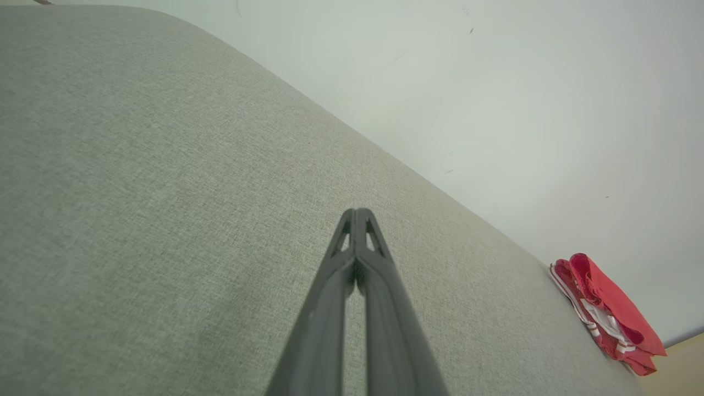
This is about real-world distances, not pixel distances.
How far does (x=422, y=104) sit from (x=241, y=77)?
1.221 feet

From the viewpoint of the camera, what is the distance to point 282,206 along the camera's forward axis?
200mm

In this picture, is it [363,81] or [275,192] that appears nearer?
[275,192]

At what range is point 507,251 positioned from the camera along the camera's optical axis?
1.428 ft

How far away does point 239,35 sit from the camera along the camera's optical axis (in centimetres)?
50.8

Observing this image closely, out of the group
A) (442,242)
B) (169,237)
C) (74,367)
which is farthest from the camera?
(442,242)

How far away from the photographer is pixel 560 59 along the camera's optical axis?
493 mm

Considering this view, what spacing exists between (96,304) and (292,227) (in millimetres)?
109

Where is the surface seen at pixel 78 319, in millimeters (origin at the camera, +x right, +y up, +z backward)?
(-113, -54, -106)

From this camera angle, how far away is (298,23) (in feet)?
1.610

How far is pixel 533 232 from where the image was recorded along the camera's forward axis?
0.703m

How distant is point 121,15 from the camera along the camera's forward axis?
279mm

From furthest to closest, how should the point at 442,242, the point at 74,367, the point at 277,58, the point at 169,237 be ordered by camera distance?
the point at 277,58, the point at 442,242, the point at 169,237, the point at 74,367

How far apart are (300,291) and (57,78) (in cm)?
21.7

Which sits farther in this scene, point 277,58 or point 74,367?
point 277,58

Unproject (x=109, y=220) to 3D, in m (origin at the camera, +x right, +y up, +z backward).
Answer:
(-0.122, -0.015, -0.132)

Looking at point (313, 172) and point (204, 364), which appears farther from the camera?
point (313, 172)

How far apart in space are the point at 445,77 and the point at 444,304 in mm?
449

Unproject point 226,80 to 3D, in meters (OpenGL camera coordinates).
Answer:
(-0.132, 0.119, -0.286)

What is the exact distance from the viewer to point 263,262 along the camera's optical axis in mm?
164

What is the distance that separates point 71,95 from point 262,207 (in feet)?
0.474

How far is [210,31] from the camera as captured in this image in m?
0.506

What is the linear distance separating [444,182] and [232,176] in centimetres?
55.2
